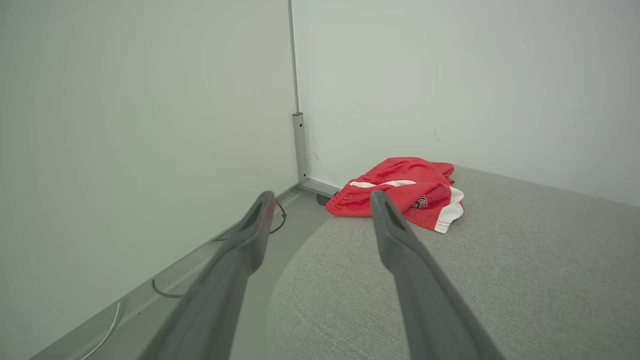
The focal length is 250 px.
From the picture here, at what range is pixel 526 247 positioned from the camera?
30.8cm

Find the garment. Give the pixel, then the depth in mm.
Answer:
[400,193], 377 mm

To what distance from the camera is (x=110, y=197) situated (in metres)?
0.495

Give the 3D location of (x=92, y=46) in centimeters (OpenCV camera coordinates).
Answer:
(-41.5, -26.0, 40.8)

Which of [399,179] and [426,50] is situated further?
[426,50]

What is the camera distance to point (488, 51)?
557 mm

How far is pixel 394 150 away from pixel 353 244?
52.0 centimetres

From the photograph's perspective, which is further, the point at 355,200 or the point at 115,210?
the point at 115,210

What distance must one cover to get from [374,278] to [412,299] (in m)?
0.254

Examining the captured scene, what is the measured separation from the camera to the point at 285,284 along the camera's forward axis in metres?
0.336

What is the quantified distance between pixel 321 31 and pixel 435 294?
0.898 m

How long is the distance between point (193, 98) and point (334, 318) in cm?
58.9

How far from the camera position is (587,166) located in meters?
0.528

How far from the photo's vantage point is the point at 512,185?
44.1 cm

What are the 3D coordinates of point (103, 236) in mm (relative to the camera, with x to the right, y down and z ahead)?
(-475, 98, 503)

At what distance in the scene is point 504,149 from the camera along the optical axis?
2.011ft

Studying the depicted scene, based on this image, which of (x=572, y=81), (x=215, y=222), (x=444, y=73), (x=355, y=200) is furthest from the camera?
(x=215, y=222)

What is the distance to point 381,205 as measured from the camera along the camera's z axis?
0.092m
